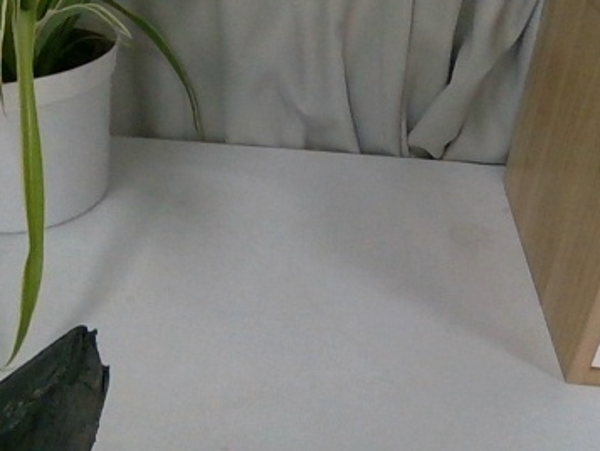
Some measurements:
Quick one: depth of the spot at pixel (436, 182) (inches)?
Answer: 24.7
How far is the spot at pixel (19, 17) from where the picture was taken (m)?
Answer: 0.385
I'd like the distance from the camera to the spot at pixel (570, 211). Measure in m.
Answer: 0.431
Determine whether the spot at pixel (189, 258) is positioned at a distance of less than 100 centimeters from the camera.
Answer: Yes.
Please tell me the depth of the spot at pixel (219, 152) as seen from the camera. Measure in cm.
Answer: 65.3
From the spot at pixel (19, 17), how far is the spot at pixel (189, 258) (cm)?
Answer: 20.4
